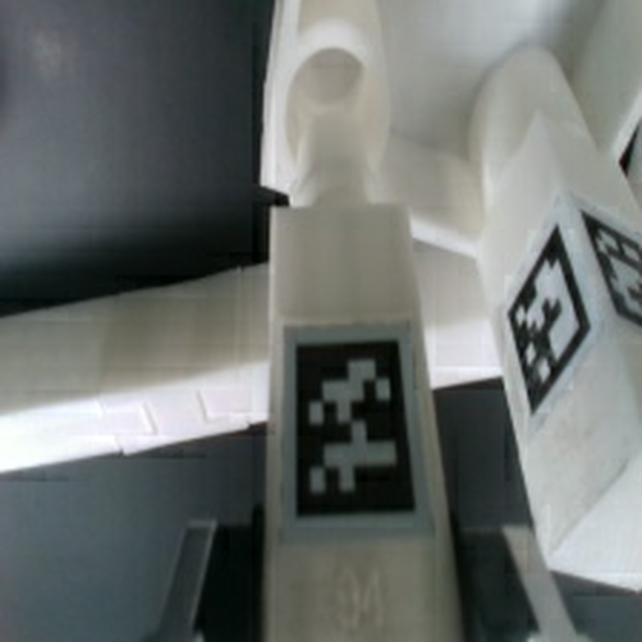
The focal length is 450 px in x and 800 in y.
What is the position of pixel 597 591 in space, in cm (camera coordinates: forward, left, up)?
(33.4, -20.0, -11.5)

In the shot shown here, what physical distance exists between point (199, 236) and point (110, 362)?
0.139 ft

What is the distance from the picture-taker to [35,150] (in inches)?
6.22

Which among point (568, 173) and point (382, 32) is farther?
point (382, 32)

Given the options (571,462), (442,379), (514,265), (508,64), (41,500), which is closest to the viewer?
(571,462)

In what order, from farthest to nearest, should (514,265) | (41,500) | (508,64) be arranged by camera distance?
(41,500) > (508,64) > (514,265)

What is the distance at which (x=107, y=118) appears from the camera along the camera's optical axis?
15.4 centimetres

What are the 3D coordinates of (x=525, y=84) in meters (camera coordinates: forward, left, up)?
(0.139, -0.061, 0.040)

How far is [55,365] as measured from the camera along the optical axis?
6.85 inches

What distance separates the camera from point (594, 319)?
100 millimetres

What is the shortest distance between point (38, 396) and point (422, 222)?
14.4 centimetres

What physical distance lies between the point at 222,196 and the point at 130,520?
0.15 m

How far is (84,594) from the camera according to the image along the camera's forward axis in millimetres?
296

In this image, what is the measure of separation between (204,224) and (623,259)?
0.445 ft

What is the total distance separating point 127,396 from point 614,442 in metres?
0.15

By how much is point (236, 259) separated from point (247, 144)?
0.104 feet

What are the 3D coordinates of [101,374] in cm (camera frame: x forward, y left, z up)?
(17.0, 8.4, -1.2)

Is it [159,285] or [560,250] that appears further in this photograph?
[159,285]

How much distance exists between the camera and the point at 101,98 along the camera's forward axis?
0.495 feet

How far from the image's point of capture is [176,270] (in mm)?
184

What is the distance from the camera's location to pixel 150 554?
27.8 centimetres

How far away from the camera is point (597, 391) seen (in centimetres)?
9.6

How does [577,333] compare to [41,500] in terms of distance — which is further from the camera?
[41,500]
